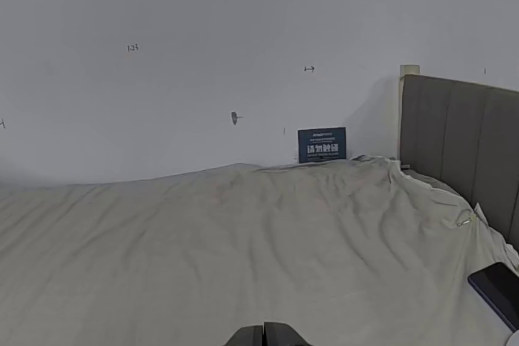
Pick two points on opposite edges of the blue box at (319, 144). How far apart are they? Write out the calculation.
Real size ≈ 17.7 cm
Edges: (298, 146), (345, 143)
Size in the image = √((345 - 298)² + (146 - 143)²) = 47 px
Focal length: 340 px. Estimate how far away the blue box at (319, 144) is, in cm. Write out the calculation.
Depth = focal length · real size / size in the image = 340 · 17.7 / 47 = 128.0 cm
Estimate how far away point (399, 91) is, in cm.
114.5
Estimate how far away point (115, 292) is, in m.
0.556
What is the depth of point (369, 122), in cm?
123.3
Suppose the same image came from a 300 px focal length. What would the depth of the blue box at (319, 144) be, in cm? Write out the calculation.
Depth = focal length · real size / size in the image = 300 · 17.7 / 47 = 113.0 cm
